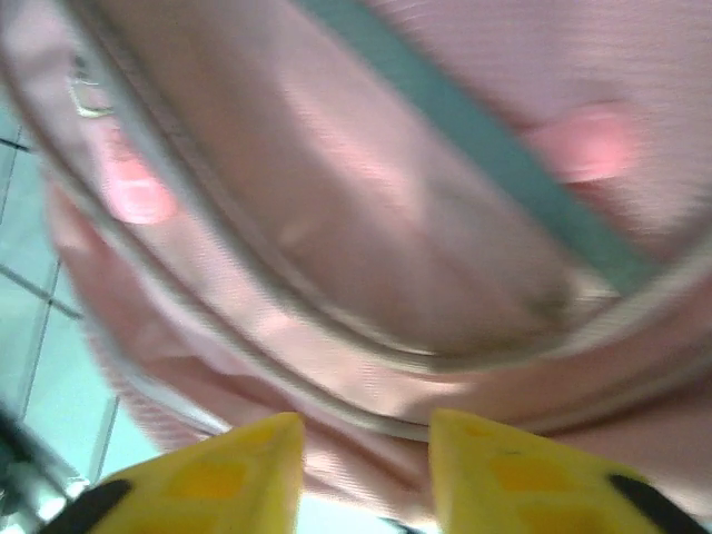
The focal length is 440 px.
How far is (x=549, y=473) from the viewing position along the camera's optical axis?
2.62 inches

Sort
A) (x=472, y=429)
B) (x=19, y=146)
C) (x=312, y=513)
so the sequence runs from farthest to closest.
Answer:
(x=19, y=146)
(x=312, y=513)
(x=472, y=429)

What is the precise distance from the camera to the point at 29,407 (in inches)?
12.79

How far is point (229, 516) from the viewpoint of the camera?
57 millimetres

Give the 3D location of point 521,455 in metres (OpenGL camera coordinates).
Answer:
(0.027, -0.030, -0.070)

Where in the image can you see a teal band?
(501, 145)

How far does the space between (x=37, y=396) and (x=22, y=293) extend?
0.266 feet

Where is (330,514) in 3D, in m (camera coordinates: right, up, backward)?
(-0.011, -0.110, -0.197)

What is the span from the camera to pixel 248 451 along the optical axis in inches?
2.88

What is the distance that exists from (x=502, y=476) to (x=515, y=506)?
0.012 m

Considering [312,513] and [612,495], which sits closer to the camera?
[612,495]

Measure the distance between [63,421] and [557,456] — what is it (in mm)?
341

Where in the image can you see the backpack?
[367, 245]

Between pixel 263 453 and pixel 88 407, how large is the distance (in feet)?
0.917

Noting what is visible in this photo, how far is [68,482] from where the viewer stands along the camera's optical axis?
0.967 ft

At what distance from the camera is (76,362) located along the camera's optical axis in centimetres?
30.0

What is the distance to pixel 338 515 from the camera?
19.5cm

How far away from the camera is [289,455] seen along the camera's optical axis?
7.1cm

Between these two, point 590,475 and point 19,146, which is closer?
point 590,475
